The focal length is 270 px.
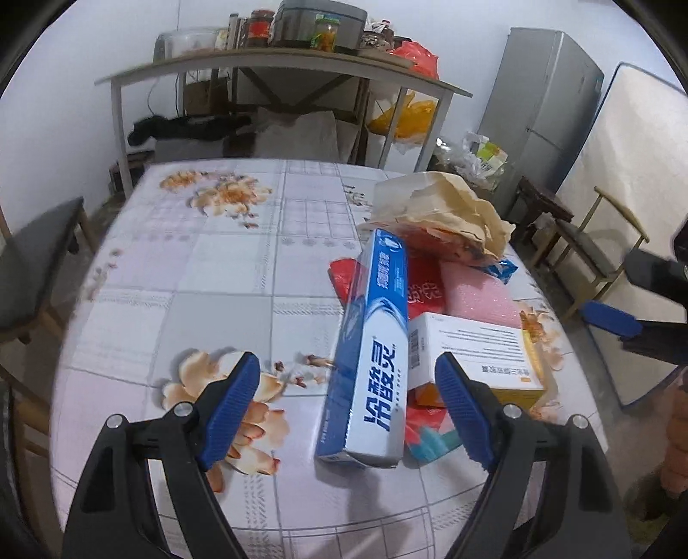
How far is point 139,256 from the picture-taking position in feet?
0.78

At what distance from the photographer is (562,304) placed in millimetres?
1176

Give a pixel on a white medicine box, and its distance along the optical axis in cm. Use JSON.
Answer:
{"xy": [469, 348], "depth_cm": 18.9}

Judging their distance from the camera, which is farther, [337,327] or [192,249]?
[192,249]

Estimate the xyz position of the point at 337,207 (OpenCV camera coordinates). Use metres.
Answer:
(-0.010, -0.121, 0.374)

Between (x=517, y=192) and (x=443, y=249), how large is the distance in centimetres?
156.1

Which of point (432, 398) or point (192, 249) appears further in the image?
point (192, 249)

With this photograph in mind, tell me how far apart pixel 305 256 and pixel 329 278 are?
0.04m

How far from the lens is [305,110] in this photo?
50.81 inches

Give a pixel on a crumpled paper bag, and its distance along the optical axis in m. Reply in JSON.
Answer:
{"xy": [447, 215], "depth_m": 0.247}

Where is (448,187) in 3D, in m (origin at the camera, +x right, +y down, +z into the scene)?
(0.116, -0.115, 0.264)

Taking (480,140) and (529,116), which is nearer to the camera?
(529,116)

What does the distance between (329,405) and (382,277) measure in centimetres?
10.5

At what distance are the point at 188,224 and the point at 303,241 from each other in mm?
156

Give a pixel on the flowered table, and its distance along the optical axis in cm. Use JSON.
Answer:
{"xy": [224, 275], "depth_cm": 24.5}

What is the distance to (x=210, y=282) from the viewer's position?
0.23 metres

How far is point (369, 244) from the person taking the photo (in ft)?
0.81

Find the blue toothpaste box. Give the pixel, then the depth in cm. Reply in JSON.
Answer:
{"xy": [370, 357], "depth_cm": 15.6}

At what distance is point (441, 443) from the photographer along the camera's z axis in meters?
0.16

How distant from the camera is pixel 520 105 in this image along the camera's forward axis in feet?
3.87

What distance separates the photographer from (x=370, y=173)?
49.7 cm
